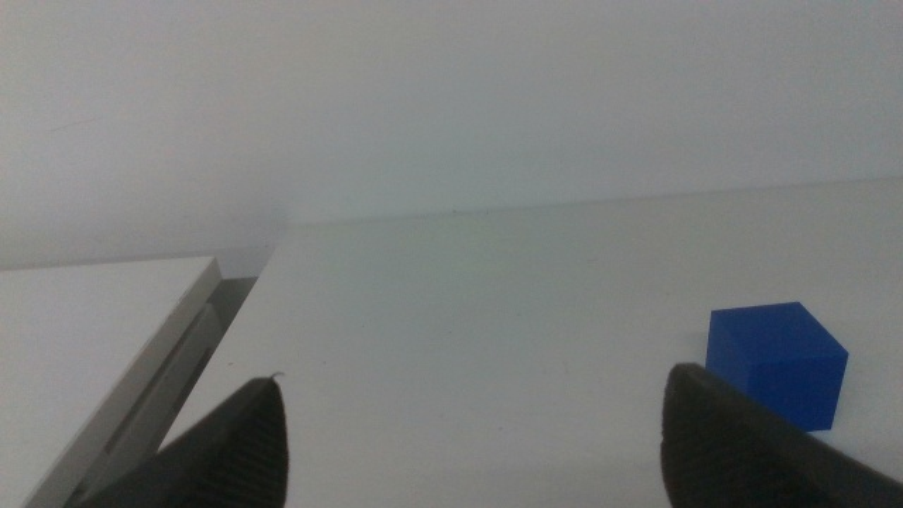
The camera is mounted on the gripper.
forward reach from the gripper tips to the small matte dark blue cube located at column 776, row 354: 17.9 centimeters
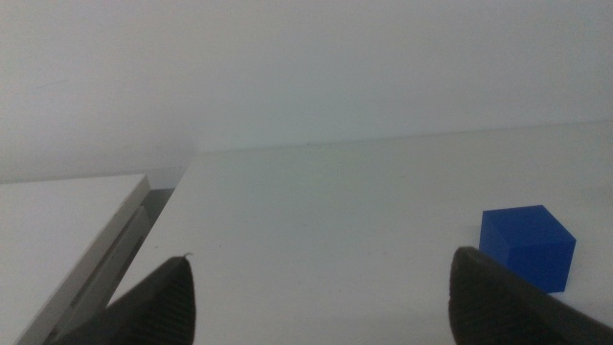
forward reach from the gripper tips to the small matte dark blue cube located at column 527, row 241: 17.9 centimeters
